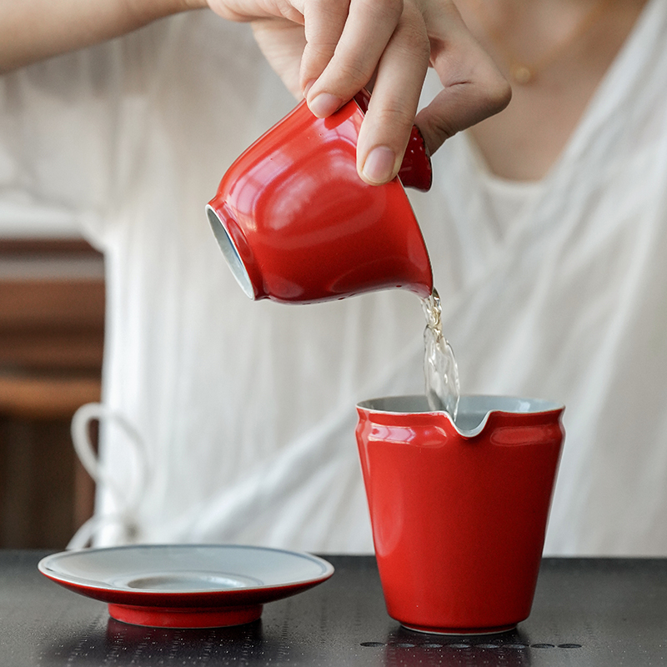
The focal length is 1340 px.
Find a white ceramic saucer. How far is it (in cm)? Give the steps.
Position in the image: (185, 582)
Opposite edges: (40, 569), (325, 579)
Apparent size = √((325 − 40)² + (579 − 569)²) = 285 px
Actual size ≈ 10.4 cm
Depth = focal length × actual size / apparent size = 1340 × 10.4 / 285 = 48.9 cm
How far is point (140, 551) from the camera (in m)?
0.514
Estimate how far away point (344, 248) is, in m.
0.451
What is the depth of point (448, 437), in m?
0.444
